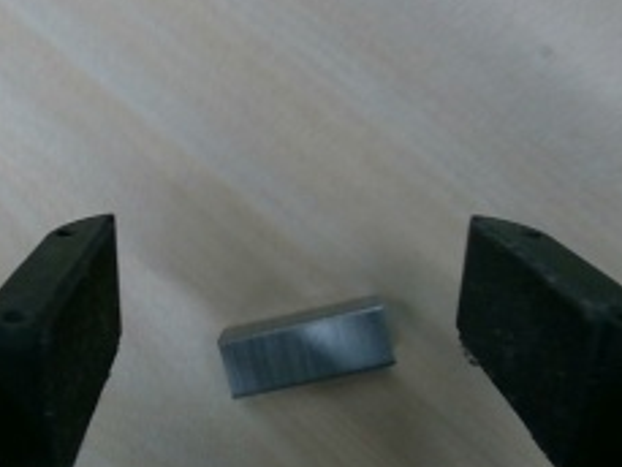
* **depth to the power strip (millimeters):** No power strip visible.
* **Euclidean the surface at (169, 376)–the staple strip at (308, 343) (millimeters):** 36
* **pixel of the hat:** No hat visible.
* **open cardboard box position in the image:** Not visible.
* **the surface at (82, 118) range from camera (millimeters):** 129
